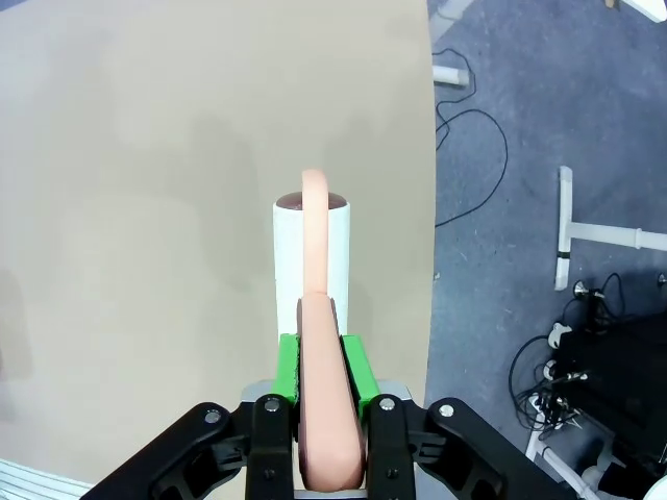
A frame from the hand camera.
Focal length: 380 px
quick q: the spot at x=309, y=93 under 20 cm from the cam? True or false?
False.
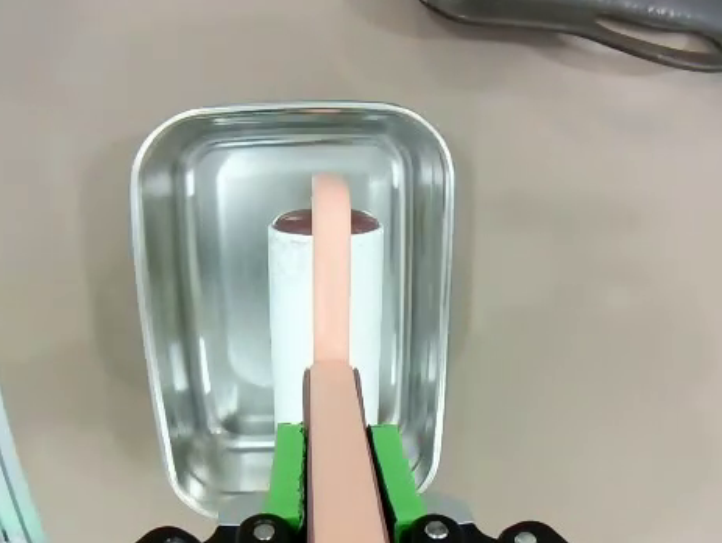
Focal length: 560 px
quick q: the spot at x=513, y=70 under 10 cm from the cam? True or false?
False.
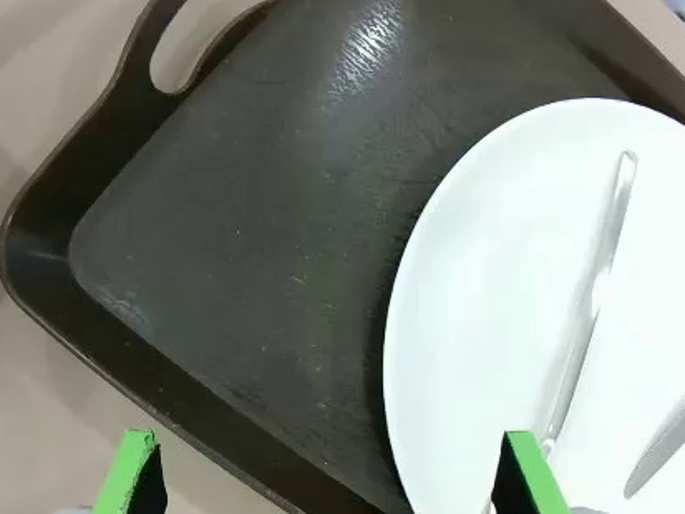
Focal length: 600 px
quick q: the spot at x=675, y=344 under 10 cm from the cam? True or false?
False.
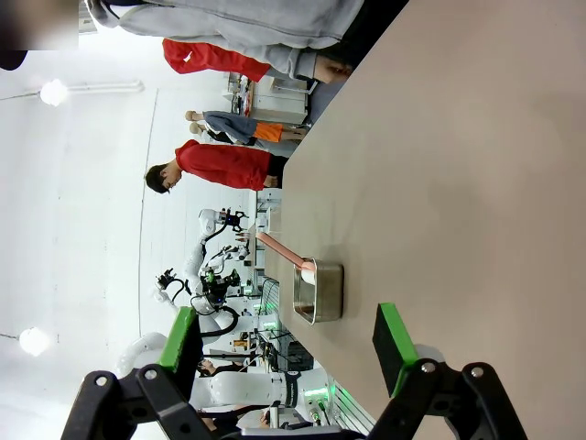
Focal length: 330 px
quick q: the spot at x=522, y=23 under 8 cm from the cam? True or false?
False.
